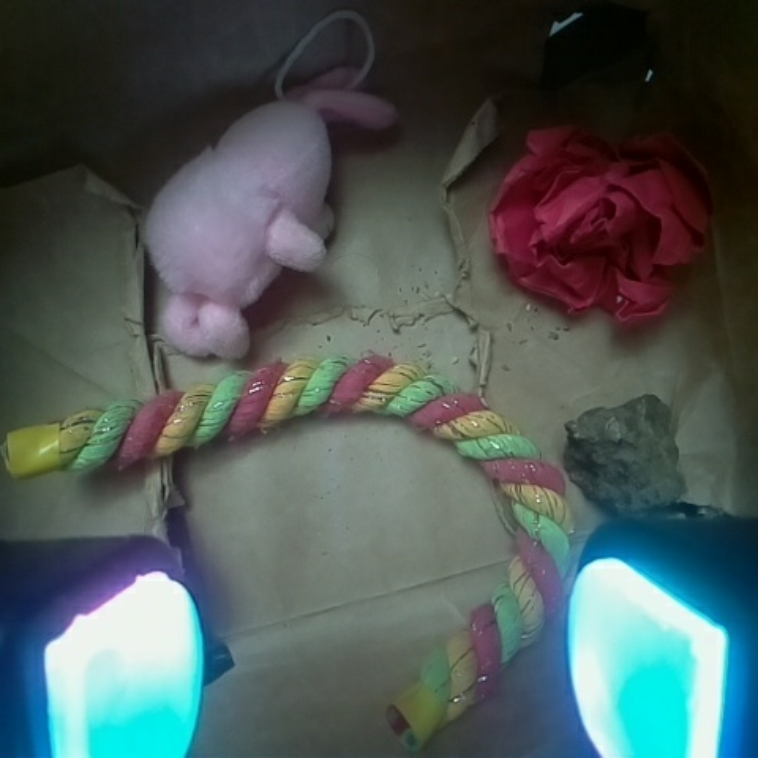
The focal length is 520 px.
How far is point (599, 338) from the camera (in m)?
0.177
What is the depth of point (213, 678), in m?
0.159
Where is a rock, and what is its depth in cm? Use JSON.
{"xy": [627, 455], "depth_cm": 14.6}
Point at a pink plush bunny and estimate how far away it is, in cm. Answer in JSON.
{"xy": [237, 215], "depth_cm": 13.9}
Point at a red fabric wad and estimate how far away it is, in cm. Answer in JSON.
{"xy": [604, 221], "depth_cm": 13.6}
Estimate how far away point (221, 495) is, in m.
0.166
